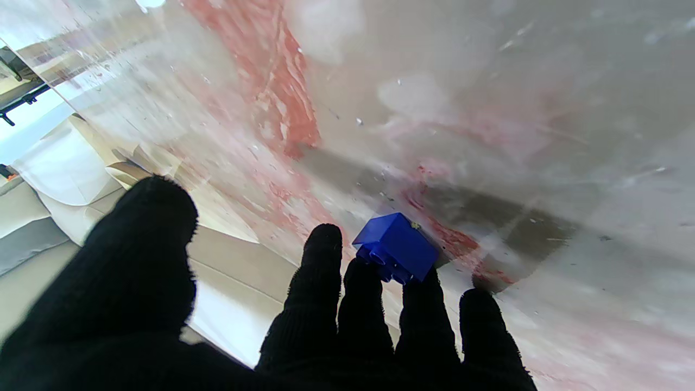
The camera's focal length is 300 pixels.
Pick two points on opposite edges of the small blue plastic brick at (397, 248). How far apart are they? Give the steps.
Real size ~ 2.8 cm
Opposite edges: (380, 267), (417, 227)
Size in pixels = sqrt((417 - 380)**2 + (267 - 227)**2) = 54 px
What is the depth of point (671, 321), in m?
0.098
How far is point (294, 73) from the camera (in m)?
0.119
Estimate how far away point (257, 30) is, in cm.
11.3
